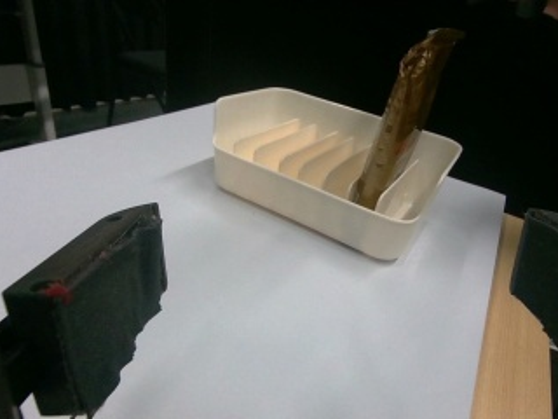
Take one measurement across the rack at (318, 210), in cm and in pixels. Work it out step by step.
True span ≈ 24.4 cm
Edges: (215, 110), (428, 206)
Span in pixels = √((428 − 215)² + (206 − 110)²) = 234 px
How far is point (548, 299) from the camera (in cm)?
8.0
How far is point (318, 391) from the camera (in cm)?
22.2
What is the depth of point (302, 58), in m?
1.094
